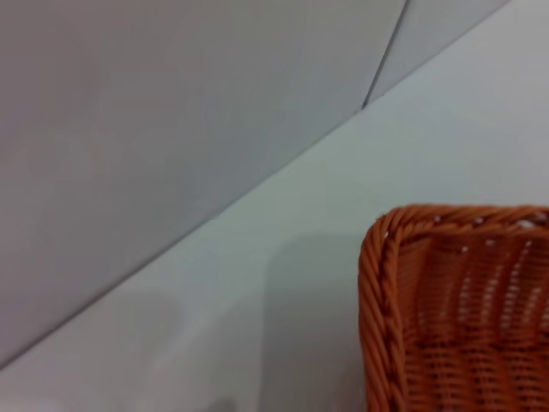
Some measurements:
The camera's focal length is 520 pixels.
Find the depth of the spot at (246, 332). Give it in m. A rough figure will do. Its depth is about 0.32 metres.
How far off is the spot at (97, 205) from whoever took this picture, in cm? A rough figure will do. I'd estimate 25 centimetres.
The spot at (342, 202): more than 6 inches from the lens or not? Yes.
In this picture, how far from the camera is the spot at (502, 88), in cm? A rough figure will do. I'd say 41 centimetres.
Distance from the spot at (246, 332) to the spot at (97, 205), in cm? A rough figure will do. Roughly 13 centimetres in a straight line.
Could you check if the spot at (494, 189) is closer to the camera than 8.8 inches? No.
